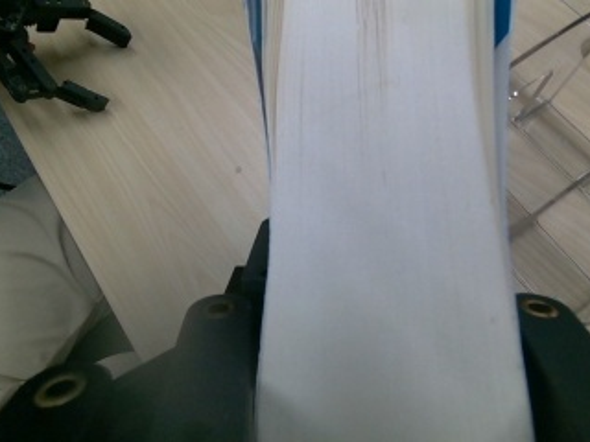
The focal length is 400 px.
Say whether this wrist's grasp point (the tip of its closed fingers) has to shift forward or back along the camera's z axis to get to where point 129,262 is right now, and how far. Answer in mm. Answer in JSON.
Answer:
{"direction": "forward", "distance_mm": 235}

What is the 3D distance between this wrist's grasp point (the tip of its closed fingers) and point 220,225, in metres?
0.253

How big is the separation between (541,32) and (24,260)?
0.590 meters

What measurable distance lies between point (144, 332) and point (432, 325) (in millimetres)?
301

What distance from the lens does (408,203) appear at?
7.3cm

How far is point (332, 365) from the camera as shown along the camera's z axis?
67 mm

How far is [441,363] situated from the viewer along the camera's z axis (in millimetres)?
64

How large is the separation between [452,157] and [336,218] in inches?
1.00

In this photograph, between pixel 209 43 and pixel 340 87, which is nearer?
pixel 340 87

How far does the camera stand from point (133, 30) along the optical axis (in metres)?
0.445

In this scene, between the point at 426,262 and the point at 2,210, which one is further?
the point at 2,210

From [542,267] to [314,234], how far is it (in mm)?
311

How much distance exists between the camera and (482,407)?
0.061 meters

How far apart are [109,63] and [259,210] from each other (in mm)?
239

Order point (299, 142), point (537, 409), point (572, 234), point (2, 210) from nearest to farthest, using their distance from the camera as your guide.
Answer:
point (537, 409)
point (299, 142)
point (572, 234)
point (2, 210)

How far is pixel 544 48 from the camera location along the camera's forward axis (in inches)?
9.61

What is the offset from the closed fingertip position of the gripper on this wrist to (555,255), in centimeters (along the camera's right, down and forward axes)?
(19.9, 2.0, 20.4)

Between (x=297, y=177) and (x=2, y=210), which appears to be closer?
(x=297, y=177)

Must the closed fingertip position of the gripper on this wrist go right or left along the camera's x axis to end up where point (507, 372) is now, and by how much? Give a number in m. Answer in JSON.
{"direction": "right", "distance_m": 0.019}

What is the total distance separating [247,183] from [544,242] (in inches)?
10.17

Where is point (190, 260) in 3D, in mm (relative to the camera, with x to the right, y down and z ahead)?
(-87, 33, 342)

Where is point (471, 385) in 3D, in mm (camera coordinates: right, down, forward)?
(28, 27, 63)

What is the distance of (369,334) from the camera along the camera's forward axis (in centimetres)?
6.7

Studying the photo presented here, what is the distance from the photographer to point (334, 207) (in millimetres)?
75

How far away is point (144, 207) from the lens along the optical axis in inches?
14.36

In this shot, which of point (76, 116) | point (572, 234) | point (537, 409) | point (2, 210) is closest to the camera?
point (537, 409)

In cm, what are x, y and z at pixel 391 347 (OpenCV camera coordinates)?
(1.6, 2.1, 6.6)
